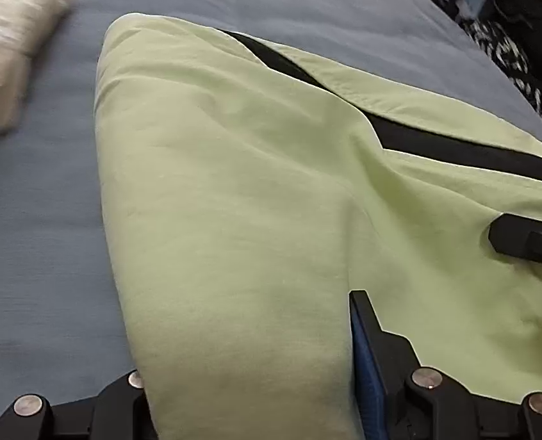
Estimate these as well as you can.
**Find the real distance, not the image one, between the spot at <157, 182> and the spot at <11, 144>. Tell me briefly.**
Looks like 31 cm.

**Where along the depth axis is the spot at <11, 144>, counting from the camera? Tell me briefly.**
Looks like 31 cm.

**Camera distance of the spot at <40, 155>? Tell me briefly.**
Looks like 31 cm.

**What's the additional depth of the spot at <537, 234> compared with the spot at <157, 182>? Tell me briefly.**
About 3 cm.

**How far away from the viewer does the spot at <510, 97> sit? Answer in a sentence.**
I'd estimate 60 cm.

**Tell me which of the spot at <449, 50> and the spot at <485, 2> sits nearer to the lens. Answer in a sentence.**
I'd say the spot at <449, 50>.

